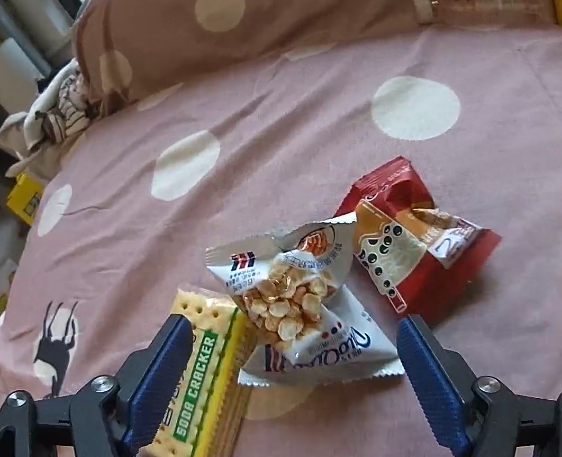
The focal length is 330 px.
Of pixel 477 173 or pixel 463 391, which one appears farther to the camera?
pixel 477 173

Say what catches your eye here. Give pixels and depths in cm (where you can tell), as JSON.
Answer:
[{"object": "white-blue snack bag", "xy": [323, 346], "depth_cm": 11.9}, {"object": "red milk-tea packet", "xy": [413, 240], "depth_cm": 14.1}, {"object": "soda cracker pack", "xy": [201, 404], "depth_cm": 14.2}, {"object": "clear bottle", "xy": [482, 1]}]

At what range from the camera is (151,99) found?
1.248ft

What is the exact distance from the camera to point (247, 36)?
0.36 m

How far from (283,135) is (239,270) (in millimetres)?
131

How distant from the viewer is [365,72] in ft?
0.82

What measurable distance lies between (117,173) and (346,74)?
0.793ft

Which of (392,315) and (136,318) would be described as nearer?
(392,315)

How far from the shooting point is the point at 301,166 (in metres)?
0.22

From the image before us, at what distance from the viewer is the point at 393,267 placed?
0.15 meters

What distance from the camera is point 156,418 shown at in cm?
7.7

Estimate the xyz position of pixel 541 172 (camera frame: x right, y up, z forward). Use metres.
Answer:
(0.157, 0.034, 0.150)

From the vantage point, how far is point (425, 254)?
0.14 metres

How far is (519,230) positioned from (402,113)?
0.12m

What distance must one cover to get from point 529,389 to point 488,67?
24.3 centimetres

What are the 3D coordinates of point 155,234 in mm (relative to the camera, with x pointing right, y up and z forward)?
(-90, -4, 223)

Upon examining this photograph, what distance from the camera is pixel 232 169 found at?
23.6cm

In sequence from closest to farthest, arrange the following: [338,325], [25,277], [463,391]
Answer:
[463,391] → [338,325] → [25,277]
